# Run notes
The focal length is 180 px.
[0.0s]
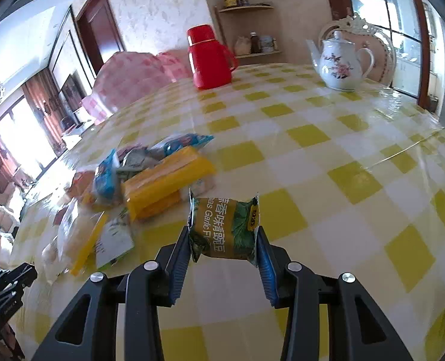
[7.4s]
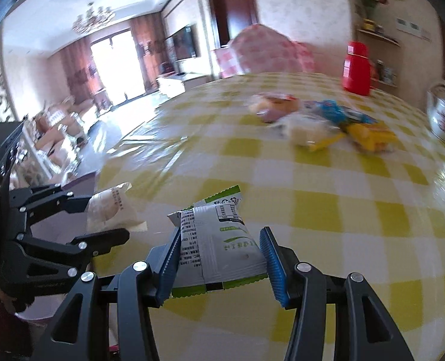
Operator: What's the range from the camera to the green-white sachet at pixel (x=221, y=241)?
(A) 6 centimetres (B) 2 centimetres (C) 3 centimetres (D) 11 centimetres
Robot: D
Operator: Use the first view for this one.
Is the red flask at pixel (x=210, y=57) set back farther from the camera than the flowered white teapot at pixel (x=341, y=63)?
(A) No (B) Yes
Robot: B
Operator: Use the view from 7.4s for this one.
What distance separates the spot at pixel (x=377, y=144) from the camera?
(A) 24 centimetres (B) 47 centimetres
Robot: A
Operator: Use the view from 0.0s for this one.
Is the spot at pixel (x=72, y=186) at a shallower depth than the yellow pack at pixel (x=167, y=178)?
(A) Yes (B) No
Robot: B
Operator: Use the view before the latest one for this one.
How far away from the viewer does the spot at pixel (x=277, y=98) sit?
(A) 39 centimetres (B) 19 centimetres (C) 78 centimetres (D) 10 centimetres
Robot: A
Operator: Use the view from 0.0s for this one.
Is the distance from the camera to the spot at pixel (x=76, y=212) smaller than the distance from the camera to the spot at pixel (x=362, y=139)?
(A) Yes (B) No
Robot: A
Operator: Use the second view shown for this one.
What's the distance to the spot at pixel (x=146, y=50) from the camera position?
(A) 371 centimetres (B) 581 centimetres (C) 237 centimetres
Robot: A
